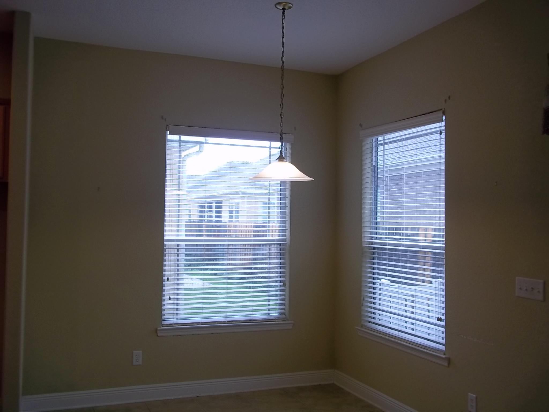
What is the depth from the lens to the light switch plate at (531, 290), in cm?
336.3
